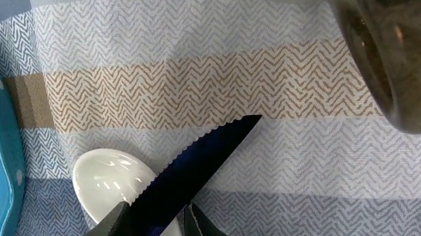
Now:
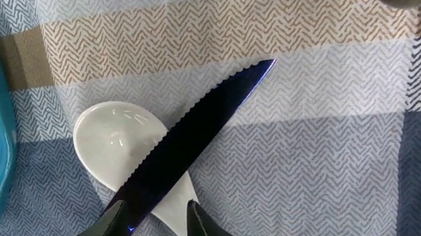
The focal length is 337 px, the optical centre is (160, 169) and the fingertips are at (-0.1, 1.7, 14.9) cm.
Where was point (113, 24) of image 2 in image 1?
[112, 78]
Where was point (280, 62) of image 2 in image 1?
[288, 128]
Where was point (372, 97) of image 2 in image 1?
[393, 180]
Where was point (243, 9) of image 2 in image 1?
[251, 67]
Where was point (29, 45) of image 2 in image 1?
[37, 88]
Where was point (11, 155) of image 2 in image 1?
[13, 191]
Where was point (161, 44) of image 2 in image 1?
[158, 102]
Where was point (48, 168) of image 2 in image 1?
[53, 205]
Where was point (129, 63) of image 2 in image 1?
[127, 117]
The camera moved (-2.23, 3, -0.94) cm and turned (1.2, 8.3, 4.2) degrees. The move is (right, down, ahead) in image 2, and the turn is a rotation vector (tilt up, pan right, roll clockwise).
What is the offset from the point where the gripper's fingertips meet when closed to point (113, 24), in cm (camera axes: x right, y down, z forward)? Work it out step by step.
Same point in image 1: (112, 78)
Lens distortion: small
Corrected for the turn = (112, 78) rotated by (-1.2, -8.3, -4.2) degrees = (55, 88)
Disparity in y = 88 - 24 = 64 px
Pixels from centre = 88 - 169 = -81 px
Depth = (focal length * move down - pixels from centre * move ahead) / disparity = (337 * 3 - (-81) * (-0.94)) / 64 = (1011 - 76.14) / 64 = 934.86 / 64 = 14.6 cm
Right of the camera = (x - centre x) * depth / focal length = (113 - 160) * 14.6 / 337 = -2.0 cm
Down from the camera = (y - centre y) * depth / focal length = (24 - 169) * 14.6 / 337 = -6.3 cm
From the fingertips = (right, down, depth) - fingertips = (-2.0, -6.3, 14.6) - (-0.1, 1.7, 14.9) = (-1.9, -8.0, -0.3) cm
Would the fingertips close on that exact spot? no
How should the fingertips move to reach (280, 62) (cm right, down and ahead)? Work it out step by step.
Same point in image 1: (288, 128)
Lens distortion: small
Corrected for the turn = (288, 128) rotated by (-1.2, -8.3, -4.2) degrees = (232, 130)
Disparity in y = 130 - 62 = 68 px
Pixels from centre = 130 - 169 = -39 px
Depth = (focal length * move down - pixels from centre * move ahead) / disparity = (337 * 3 - (-39) * (-0.94)) / 68 = (1011 - 36.66) / 68 = 974.34 / 68 = 14.3 cm
Right of the camera = (x - centre x) * depth / focal length = (280 - 160) * 14.3 / 337 = 5.1 cm
Down from the camera = (y - centre y) * depth / focal length = (62 - 169) * 14.3 / 337 = -4.5 cm
From the fingertips = (right, down, depth) - fingertips = (5.1, -4.5, 14.3) - (-0.1, 1.7, 14.9) = (5.2, -6.2, -0.6) cm
Would the fingertips close on that exact spot? no
